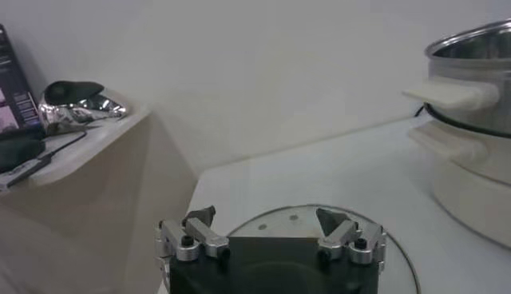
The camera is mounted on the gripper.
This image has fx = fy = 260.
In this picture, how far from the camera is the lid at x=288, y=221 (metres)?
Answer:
0.430 meters
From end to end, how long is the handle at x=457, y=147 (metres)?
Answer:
0.084 meters
